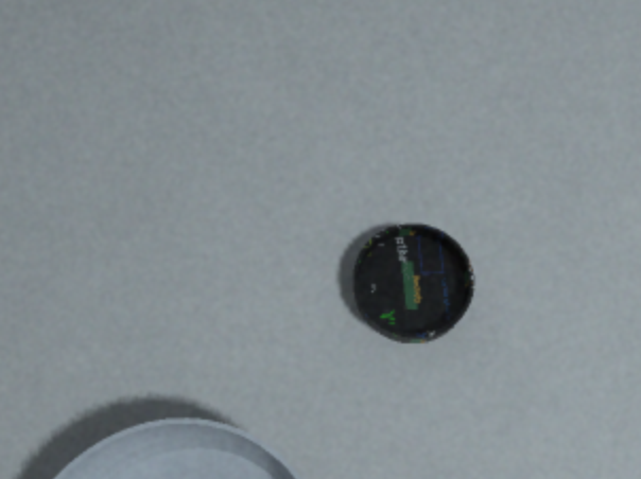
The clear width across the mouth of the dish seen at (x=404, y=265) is 6.1 centimetres.
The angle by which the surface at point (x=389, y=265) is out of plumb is 90 degrees.
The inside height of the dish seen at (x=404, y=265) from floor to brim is 1.2 centimetres.
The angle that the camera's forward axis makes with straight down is 22 degrees.
